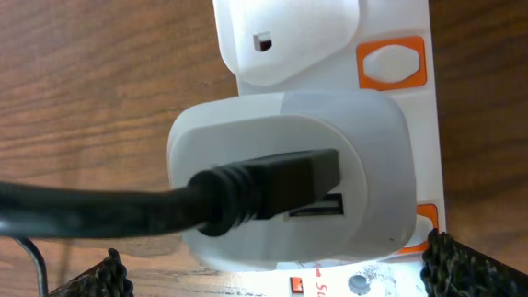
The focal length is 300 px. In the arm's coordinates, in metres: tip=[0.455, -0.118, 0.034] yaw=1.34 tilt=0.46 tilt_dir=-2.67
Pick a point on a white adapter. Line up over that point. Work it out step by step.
White adapter: at (319, 133)
Where the gripper would land: (295, 233)
Offset right in the picture ≈ 0.020 m
Offset up in the picture ≈ 0.044 m
Picture right, in the arm's axes = (cos(yaw), sin(yaw)) = (cos(1.34), sin(1.34)) = (0.229, 0.973)
Picture up, in the arm's axes = (-sin(yaw), cos(yaw)) = (-0.973, 0.229)
Move = offset right × picture right + offset up × picture up = 0.020 × (0.229, 0.973) + 0.044 × (-0.973, 0.229) = (-0.038, 0.030) m
Goal = tip + move = (0.455, -0.118) + (-0.038, 0.030) = (0.417, -0.088) m
Distance to move = √((-0.038)² + 0.030²) = 0.048 m
Lined up to begin with (within 0.02 m)? 0.048 ≥ 0.02, so no
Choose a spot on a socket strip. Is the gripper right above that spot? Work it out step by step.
Socket strip: at (370, 294)
Where the gripper would land: (295, 233)
Offset right in the picture ≈ 0.033 m
Offset up in the picture ≈ -0.011 m
Picture right, in the arm's axes = (cos(yaw), sin(yaw)) = (cos(1.34), sin(1.34)) = (0.229, 0.973)
Picture up, in the arm's axes = (-sin(yaw), cos(yaw)) = (-0.973, 0.229)
Move = offset right × picture right + offset up × picture up = 0.033 × (0.229, 0.973) + (-0.011) × (-0.973, 0.229) = (0.018, 0.030) m
Goal = tip + move = (0.455, -0.118) + (0.018, 0.030) = (0.473, -0.088) m
Distance to move = √(0.018² + 0.030²) = 0.035 m
Lined up (within 0.02 m)? 0.035 ≥ 0.02, so no
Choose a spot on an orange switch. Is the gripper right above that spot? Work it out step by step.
Orange switch: at (393, 62)
Where the gripper would land: (295, 233)
Offset right in the picture ≈ 0.037 m
Offset up in the picture ≈ 0.066 m
Picture right, in the arm's axes = (cos(yaw), sin(yaw)) = (cos(1.34), sin(1.34)) = (0.229, 0.973)
Picture up, in the arm's axes = (-sin(yaw), cos(yaw)) = (-0.973, 0.229)
Move = offset right × picture right + offset up × picture up = 0.037 × (0.229, 0.973) + 0.066 × (-0.973, 0.229) = (-0.056, 0.051) m
Goal = tip + move = (0.455, -0.118) + (-0.056, 0.051) = (0.399, -0.067) m
Distance to move = √((-0.056)² + 0.051²) = 0.076 m
Lined up (within 0.02 m)? 0.076 ≥ 0.02, so no
